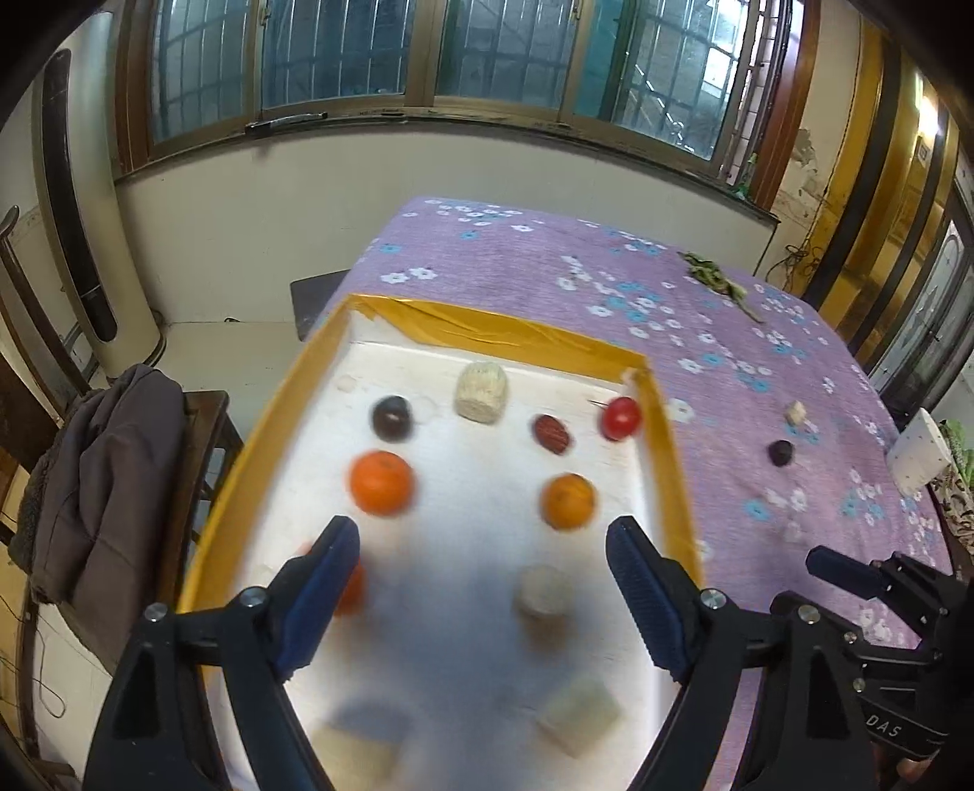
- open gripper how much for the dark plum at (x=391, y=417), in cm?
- 2.4 centimeters
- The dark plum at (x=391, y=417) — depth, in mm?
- 210 millimeters
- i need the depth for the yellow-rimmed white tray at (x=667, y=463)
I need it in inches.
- 8.2 inches
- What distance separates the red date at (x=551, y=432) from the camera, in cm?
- 23.2 centimeters
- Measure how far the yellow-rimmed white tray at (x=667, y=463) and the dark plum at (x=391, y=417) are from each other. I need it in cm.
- 16.7 centimeters
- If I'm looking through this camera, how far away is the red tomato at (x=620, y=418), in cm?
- 23.7 centimeters
